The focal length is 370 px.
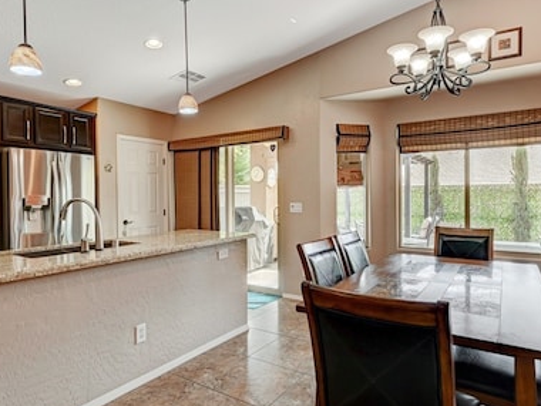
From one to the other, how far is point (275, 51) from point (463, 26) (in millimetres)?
1906

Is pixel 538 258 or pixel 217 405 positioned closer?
pixel 217 405

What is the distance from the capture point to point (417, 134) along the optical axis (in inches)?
175

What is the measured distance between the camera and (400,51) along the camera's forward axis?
237cm

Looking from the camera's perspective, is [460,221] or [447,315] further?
[460,221]

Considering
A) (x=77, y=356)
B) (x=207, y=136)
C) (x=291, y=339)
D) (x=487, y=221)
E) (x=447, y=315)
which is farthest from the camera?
(x=207, y=136)

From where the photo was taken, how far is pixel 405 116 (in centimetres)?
453

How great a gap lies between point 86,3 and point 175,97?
2072mm

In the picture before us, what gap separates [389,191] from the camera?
4664 millimetres

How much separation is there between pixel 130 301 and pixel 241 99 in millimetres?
3241

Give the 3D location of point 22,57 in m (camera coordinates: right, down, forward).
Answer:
(-1.29, -0.76, 1.93)

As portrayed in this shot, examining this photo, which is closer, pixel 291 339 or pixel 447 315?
pixel 447 315

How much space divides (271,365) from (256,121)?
10.0ft

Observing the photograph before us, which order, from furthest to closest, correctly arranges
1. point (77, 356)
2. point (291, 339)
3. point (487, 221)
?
point (487, 221), point (291, 339), point (77, 356)

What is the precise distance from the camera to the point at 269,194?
6.24 meters

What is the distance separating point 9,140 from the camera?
12.5 ft

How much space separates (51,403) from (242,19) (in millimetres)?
3227

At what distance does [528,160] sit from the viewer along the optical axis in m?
3.94

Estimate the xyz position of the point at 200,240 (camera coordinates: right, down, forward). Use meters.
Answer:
(-0.57, 0.30, 3.01)

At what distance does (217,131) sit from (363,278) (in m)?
3.43

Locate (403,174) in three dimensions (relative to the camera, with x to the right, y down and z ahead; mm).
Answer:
(1695, -362, 4650)

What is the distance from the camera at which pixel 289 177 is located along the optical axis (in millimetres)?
4598

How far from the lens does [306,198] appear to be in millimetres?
4463
